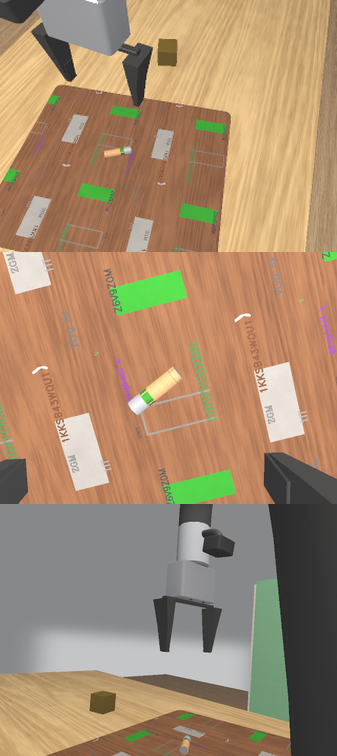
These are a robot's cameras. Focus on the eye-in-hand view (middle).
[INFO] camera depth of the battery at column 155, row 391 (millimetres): 325
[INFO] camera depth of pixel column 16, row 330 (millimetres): 333
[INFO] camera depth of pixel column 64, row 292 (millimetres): 329
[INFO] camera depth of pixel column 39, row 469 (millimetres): 350
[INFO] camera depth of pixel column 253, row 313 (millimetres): 330
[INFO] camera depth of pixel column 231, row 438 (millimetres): 345
